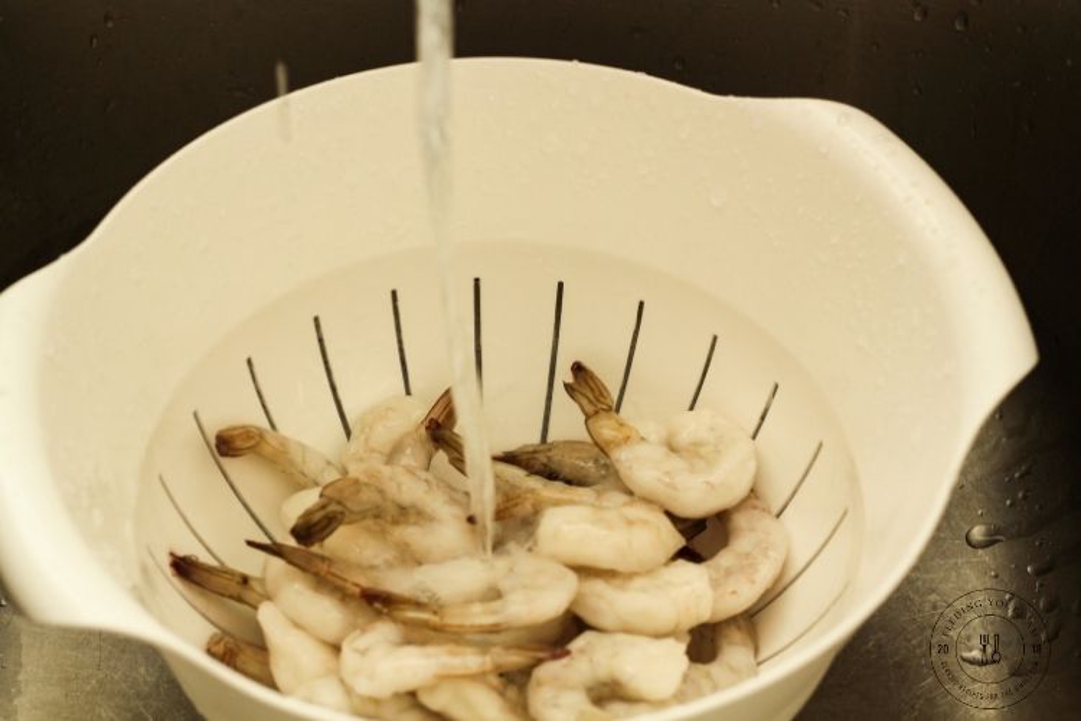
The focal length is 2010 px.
<question>Quick one: depth of the raw shrimp near (x=450, y=587)? (Unit: centimeters)</question>
<answer>49.4</answer>
